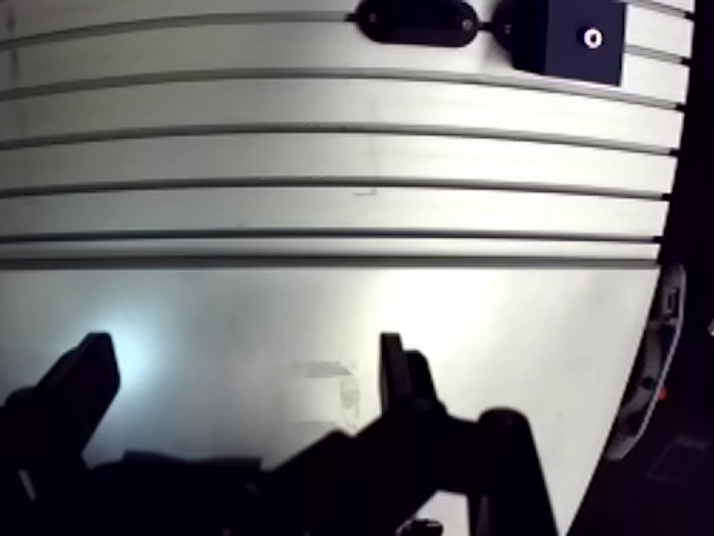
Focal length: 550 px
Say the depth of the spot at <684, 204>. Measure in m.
1.565 m

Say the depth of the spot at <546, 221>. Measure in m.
0.527 m

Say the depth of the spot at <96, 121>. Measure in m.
0.451 m

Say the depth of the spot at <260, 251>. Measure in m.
0.518 m

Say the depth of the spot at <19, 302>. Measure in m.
0.503 m

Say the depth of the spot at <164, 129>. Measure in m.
0.466 m

